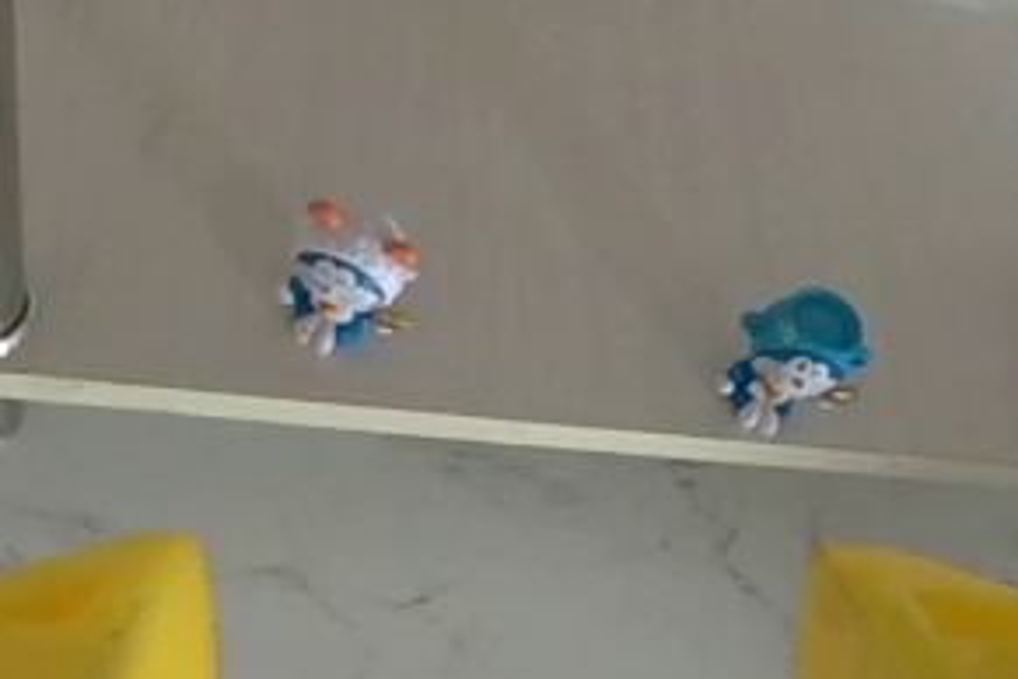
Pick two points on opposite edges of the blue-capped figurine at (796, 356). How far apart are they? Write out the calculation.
Physical size ~ 4.7 cm
Edges: (723, 390), (863, 327)
Size in the image = sqrt((863 - 723)**2 + (390 - 327)**2) = 154 px
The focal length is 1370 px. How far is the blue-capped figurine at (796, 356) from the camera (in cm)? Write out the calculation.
Distance = focal length * physical size / size in the image = 1370 * 4.7 / 154 = 41.8 cm
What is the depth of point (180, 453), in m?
0.427
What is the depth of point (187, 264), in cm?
39.1
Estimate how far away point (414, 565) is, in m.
0.427
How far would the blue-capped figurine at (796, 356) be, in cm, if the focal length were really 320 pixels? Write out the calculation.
Distance = focal length * physical size / size in the image = 320 * 4.7 / 154 = 9.8 cm
